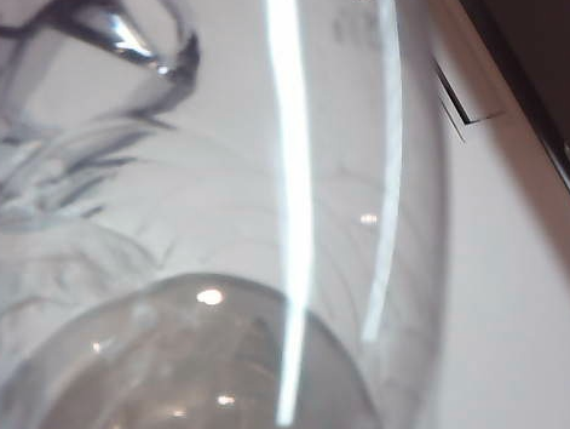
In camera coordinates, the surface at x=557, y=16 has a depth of 0.493 metres.
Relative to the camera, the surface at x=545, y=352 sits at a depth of 0.374 metres.
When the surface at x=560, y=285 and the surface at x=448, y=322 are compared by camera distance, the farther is the surface at x=560, y=285.
